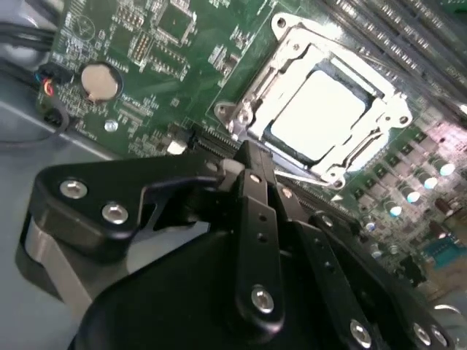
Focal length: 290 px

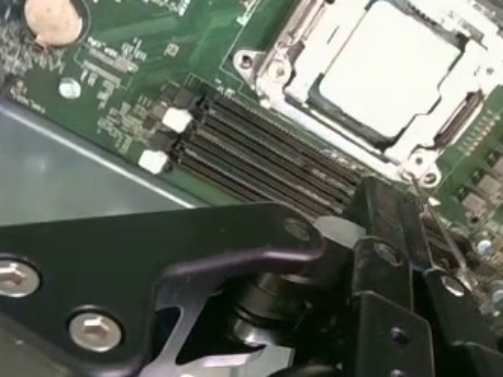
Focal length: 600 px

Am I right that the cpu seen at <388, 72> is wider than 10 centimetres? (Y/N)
N
